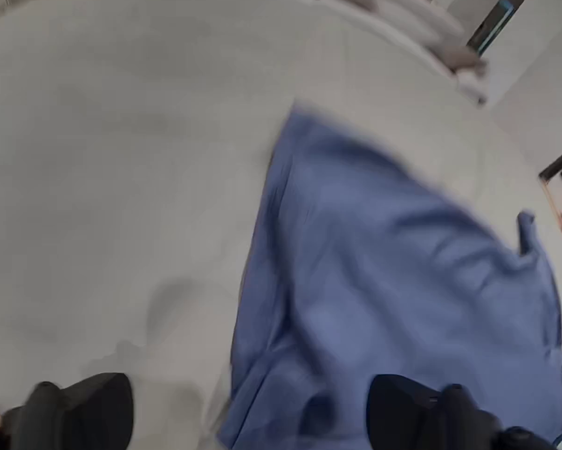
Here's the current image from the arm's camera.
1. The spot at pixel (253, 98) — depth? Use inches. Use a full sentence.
The camera sees the spot at pixel (253, 98) at a depth of 14.2 inches.
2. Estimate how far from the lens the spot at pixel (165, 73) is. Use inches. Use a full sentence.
From where the picture was taken, the spot at pixel (165, 73) is about 13.2 inches away.
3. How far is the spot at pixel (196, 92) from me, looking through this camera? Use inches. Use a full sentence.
In camera coordinates, the spot at pixel (196, 92) has a depth of 12.9 inches.
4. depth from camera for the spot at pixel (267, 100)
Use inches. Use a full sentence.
The spot at pixel (267, 100) lies at roughly 14.5 inches from the camera.
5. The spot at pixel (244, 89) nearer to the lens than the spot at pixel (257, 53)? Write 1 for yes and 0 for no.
1
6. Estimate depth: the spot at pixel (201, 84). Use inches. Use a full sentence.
The photo places the spot at pixel (201, 84) at a depth of 13.5 inches.
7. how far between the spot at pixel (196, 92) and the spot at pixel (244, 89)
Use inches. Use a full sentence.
The spot at pixel (196, 92) and the spot at pixel (244, 89) sit about 3.0 inches from each other.
